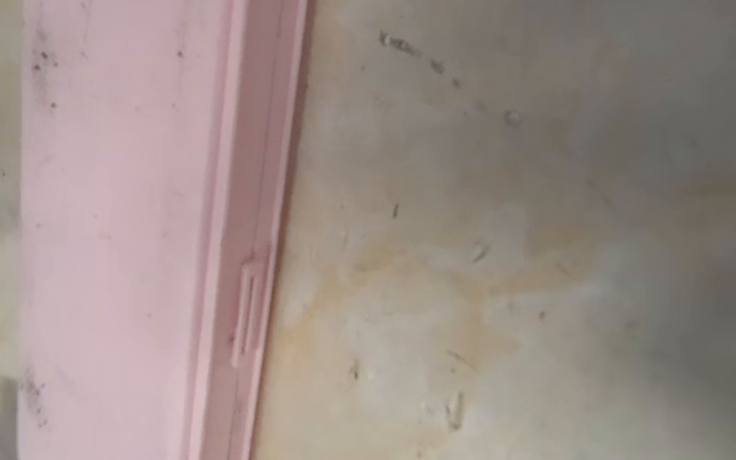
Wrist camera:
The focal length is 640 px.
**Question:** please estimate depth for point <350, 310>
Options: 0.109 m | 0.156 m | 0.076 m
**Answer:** 0.156 m

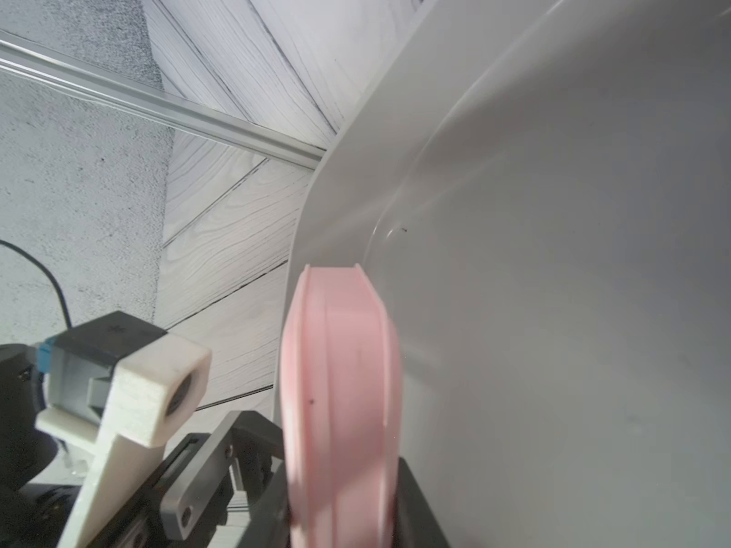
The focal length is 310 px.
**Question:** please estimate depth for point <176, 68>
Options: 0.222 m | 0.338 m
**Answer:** 0.338 m

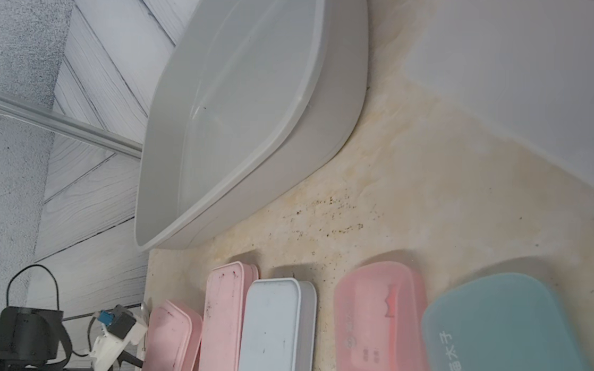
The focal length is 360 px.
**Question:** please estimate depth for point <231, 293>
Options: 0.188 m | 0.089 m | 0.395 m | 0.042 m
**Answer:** 0.395 m

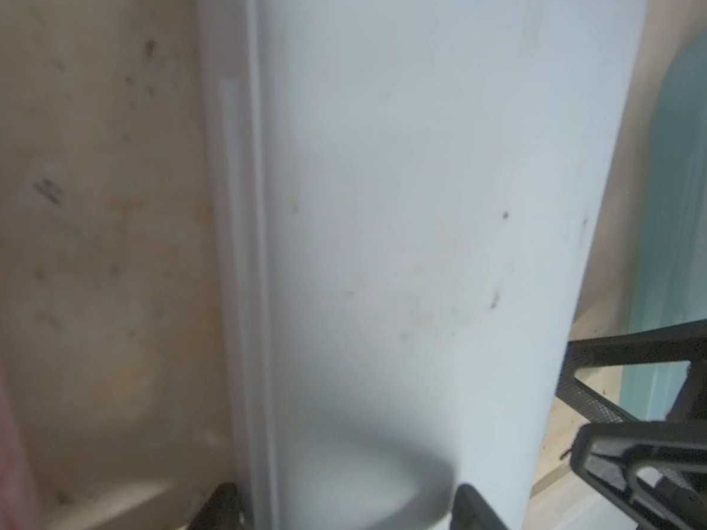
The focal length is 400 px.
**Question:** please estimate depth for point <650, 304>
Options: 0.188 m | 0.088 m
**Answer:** 0.188 m

